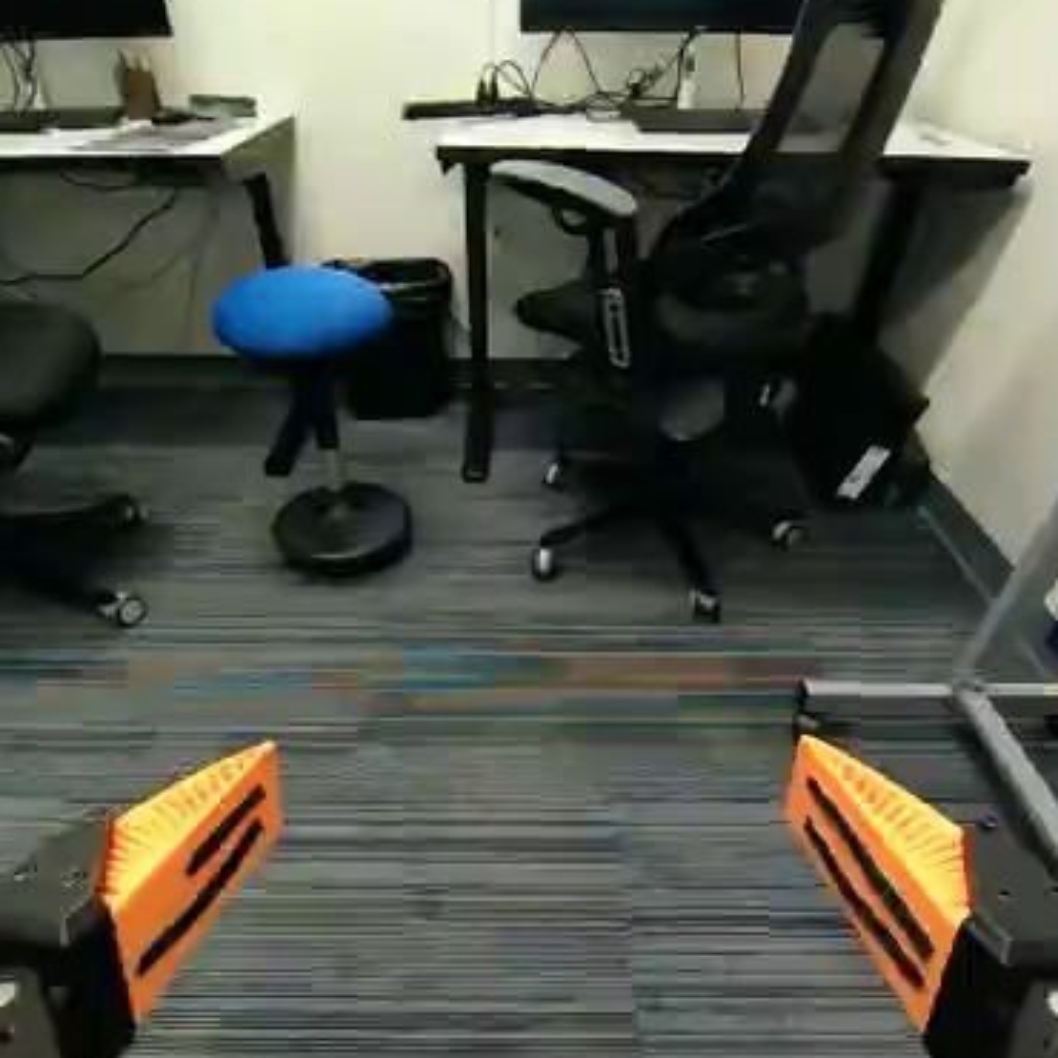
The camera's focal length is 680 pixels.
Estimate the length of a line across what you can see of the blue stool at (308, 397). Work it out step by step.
Real size: about 60.4 cm
Endpoints: (296, 267), (326, 574)
Size in the image = sqrt((326 - 296)^2 + (574 - 267)^2) = 308 px
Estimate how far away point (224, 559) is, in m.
1.59
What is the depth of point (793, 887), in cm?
100.7
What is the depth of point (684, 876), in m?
1.02
